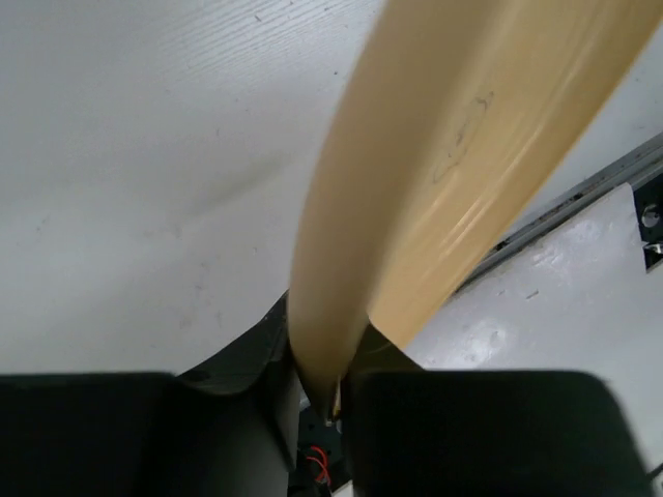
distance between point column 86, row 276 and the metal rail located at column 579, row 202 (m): 0.501
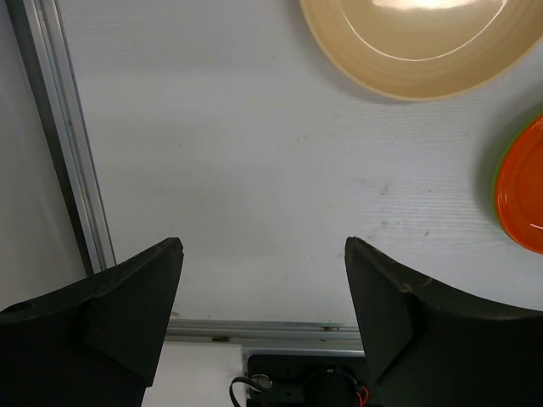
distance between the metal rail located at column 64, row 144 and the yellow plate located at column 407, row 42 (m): 0.334
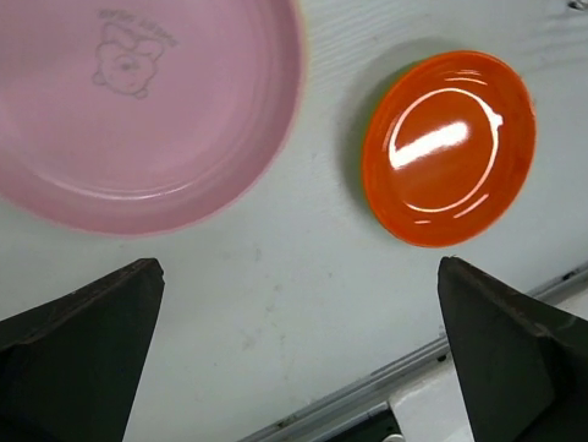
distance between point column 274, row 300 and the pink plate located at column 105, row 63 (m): 0.208
